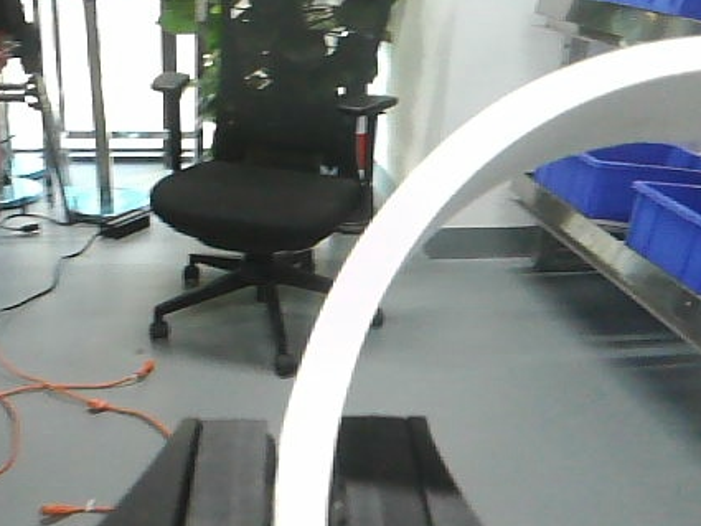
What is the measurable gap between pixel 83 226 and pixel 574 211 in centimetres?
166.8

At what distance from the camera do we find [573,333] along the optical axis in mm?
2391

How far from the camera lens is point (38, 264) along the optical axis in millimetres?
2535

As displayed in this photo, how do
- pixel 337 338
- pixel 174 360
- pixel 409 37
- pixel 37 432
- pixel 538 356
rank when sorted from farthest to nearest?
pixel 409 37 → pixel 538 356 → pixel 174 360 → pixel 37 432 → pixel 337 338

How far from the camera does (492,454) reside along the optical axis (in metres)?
1.84

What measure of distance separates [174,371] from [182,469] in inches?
78.59

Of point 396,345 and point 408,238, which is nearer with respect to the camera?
point 408,238

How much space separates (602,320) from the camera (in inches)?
97.23

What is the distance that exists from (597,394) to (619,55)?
6.862ft

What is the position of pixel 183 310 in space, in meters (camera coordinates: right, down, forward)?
(-0.480, 0.138, 2.327)

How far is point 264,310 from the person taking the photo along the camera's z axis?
7.755 feet

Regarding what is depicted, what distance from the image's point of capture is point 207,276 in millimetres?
2540

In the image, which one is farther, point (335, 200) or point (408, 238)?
point (335, 200)

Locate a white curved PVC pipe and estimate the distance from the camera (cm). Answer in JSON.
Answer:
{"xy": [456, 169], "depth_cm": 10.6}

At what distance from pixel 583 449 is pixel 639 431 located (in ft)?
0.58

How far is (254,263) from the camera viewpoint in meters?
2.27

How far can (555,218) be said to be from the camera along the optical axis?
7.701 ft

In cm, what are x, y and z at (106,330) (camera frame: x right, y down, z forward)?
(-66.4, 18.4, 218.7)
